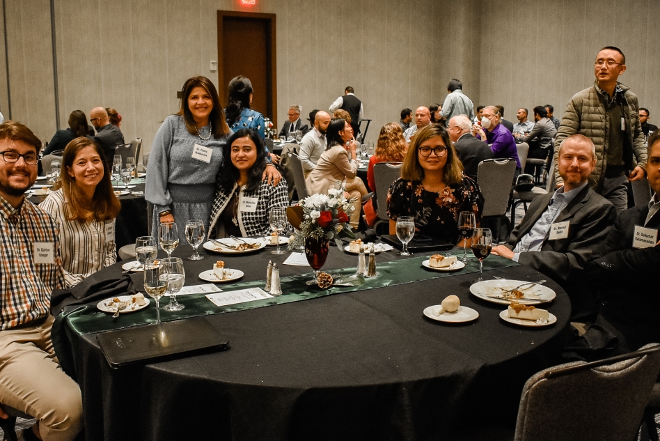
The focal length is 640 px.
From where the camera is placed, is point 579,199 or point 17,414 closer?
point 17,414

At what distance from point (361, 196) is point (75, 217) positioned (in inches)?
130

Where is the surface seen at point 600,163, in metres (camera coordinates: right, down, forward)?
(1.72, -0.37, 4.18)

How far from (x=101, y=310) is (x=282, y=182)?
1.60m

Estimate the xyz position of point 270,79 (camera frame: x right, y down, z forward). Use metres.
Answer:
(-1.09, -2.57, 11.67)

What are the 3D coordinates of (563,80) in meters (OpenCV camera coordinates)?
(4.41, -2.65, 12.28)

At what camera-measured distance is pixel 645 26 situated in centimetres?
1117

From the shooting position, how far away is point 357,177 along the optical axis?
609cm

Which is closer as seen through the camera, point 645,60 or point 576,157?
point 576,157

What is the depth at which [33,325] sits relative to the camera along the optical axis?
2197 mm

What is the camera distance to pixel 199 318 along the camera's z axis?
188 cm

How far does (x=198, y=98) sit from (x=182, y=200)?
22.6 inches

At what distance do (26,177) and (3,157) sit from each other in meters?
0.10

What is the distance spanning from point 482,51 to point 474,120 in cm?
426

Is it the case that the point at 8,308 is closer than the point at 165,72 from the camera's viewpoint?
Yes

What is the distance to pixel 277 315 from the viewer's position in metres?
1.93

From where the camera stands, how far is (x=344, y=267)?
246cm

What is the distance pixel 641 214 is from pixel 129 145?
22.6 ft

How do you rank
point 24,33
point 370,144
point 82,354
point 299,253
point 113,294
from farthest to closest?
point 24,33
point 370,144
point 299,253
point 113,294
point 82,354

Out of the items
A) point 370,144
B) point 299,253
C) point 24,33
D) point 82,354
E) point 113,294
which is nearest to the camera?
point 82,354

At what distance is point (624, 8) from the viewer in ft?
37.2

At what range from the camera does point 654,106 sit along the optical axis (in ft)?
37.0

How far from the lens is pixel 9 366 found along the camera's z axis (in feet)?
6.45
